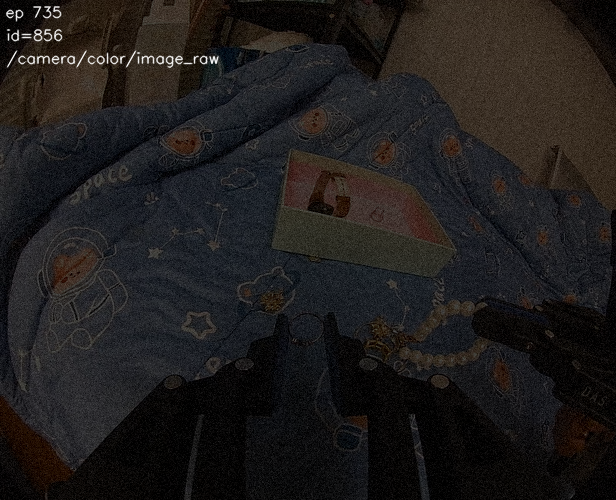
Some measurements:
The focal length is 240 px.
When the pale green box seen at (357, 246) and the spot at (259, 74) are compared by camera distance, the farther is the spot at (259, 74).
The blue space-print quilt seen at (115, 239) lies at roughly 150 millimeters from the camera.
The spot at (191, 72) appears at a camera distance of 488 millimeters.
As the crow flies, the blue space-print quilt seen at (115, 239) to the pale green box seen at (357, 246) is 223 millimeters.
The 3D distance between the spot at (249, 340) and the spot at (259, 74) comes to 450 millimeters.
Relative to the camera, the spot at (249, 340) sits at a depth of 148 millimeters.
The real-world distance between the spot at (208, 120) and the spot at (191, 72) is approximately 509 millimeters.
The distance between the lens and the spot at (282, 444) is 102 millimeters.
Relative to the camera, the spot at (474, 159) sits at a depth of 446 millimeters.
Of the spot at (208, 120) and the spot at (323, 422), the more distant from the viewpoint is the spot at (208, 120).
